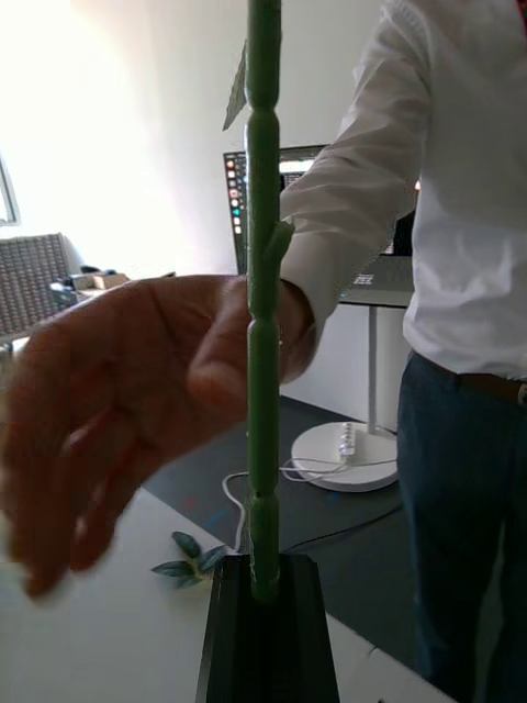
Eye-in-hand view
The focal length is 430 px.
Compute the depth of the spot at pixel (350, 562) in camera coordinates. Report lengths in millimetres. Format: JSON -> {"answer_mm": 1499}
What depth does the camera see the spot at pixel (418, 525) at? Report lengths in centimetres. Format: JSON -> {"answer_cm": 81.4}
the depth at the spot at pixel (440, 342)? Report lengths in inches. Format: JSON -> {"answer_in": 25.6}
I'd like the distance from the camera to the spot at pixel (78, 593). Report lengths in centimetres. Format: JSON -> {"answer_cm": 58.6}
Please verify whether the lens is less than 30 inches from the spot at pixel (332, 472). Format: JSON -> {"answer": false}
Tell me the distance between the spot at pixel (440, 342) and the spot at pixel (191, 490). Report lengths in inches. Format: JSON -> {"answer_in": 61.8}
